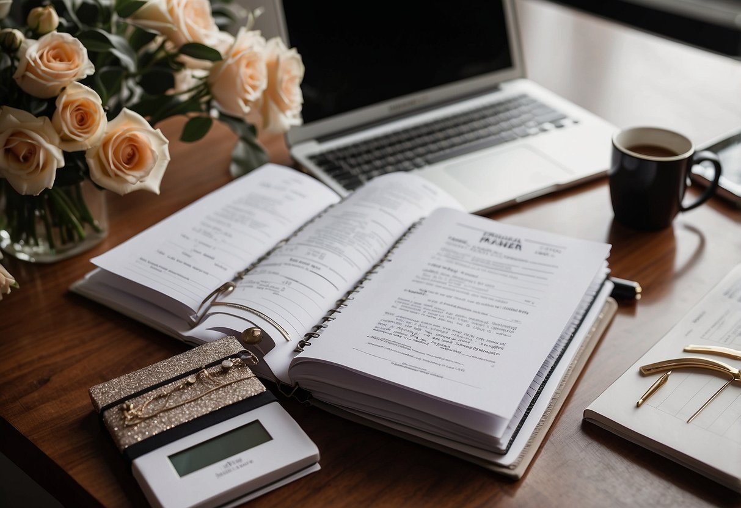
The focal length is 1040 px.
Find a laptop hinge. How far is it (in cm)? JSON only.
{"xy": [404, 114], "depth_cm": 109.6}
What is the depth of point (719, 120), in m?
1.073
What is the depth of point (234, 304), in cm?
77.6
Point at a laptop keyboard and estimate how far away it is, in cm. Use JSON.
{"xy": [440, 141], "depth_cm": 104.4}
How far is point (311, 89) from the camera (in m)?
1.034
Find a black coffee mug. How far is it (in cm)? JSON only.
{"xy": [653, 176], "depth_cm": 86.7}
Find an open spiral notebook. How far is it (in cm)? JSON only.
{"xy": [375, 305], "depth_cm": 76.9}
